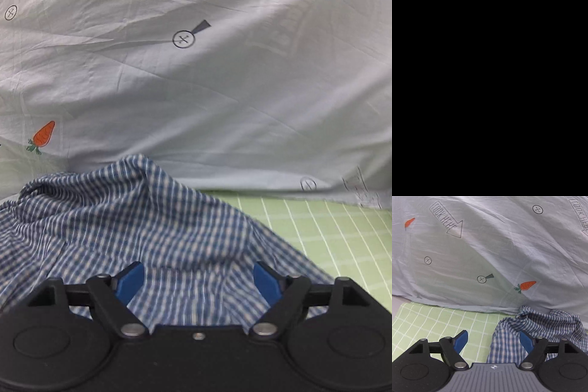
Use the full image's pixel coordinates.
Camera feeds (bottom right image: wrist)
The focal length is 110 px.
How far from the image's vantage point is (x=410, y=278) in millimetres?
360

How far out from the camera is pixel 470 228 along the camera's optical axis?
0.250 m

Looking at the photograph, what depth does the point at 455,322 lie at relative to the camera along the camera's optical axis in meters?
0.326

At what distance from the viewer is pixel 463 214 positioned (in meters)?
0.230

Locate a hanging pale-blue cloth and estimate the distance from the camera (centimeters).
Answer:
[494,246], 27.4 centimeters

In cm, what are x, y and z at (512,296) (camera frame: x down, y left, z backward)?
(0.7, -7.2, -35.8)

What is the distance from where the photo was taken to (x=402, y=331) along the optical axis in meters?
0.252

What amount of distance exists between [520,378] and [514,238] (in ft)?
0.954

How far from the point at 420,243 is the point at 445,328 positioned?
0.286 m

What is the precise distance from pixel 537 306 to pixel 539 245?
20.8 centimetres

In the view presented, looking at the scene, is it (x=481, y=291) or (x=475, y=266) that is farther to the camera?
(x=481, y=291)

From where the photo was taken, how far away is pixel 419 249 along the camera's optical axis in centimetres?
29.8

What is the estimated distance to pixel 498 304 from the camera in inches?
14.90

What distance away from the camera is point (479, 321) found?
346 millimetres

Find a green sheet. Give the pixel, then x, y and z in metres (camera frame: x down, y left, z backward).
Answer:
(430, 322), at (0.085, 0.184, -0.305)

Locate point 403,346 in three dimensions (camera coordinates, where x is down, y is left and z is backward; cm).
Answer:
(13.6, 24.0, -21.2)

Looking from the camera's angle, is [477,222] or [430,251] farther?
[430,251]

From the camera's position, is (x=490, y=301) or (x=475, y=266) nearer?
(x=475, y=266)

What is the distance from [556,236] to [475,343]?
0.372 metres
